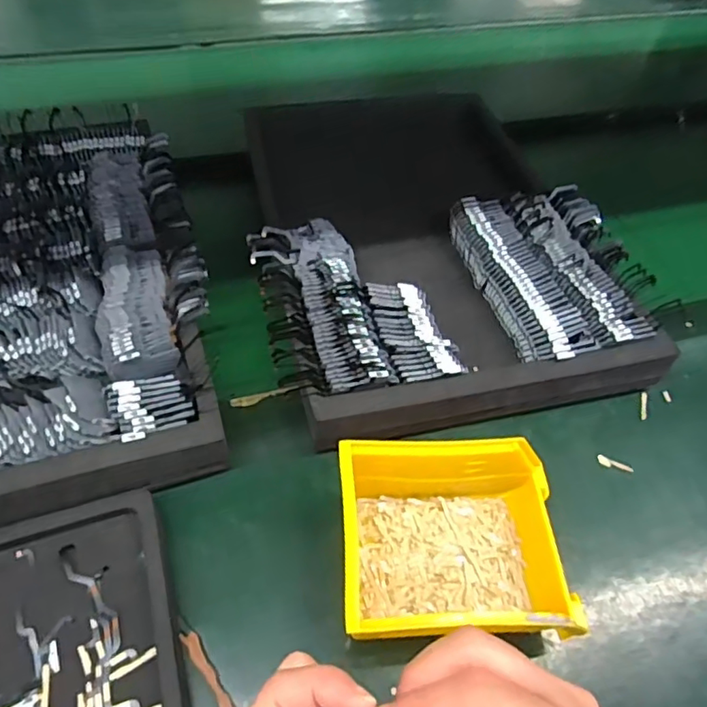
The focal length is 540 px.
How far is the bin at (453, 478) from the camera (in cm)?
33.3
